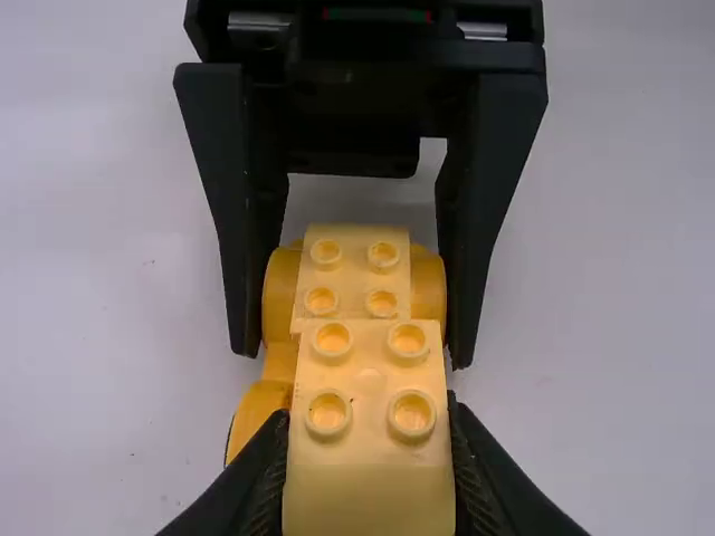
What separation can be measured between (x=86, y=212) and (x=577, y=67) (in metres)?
0.279

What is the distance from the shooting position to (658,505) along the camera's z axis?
124 millimetres

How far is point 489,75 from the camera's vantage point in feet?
0.363

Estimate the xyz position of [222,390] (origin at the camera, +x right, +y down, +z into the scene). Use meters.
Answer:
(-0.048, 0.040, 0.146)

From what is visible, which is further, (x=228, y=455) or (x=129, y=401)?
(x=129, y=401)

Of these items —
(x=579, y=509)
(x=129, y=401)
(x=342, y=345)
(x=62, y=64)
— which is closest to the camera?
(x=342, y=345)

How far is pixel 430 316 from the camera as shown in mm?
123

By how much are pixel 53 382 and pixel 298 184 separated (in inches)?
4.82

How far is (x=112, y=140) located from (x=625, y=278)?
0.822ft

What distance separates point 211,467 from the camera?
0.431 ft

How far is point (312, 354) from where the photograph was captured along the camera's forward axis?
0.320 ft

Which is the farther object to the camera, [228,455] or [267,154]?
[267,154]

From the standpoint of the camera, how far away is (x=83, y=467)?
13.2 centimetres

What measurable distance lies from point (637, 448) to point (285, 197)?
0.138 m

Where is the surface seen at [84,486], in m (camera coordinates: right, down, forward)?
(-0.084, 0.064, 0.129)

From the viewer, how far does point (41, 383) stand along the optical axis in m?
0.148

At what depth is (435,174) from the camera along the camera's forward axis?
20.6 centimetres

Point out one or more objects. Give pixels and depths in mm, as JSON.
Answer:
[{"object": "yellow block", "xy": [369, 385], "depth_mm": 92}]
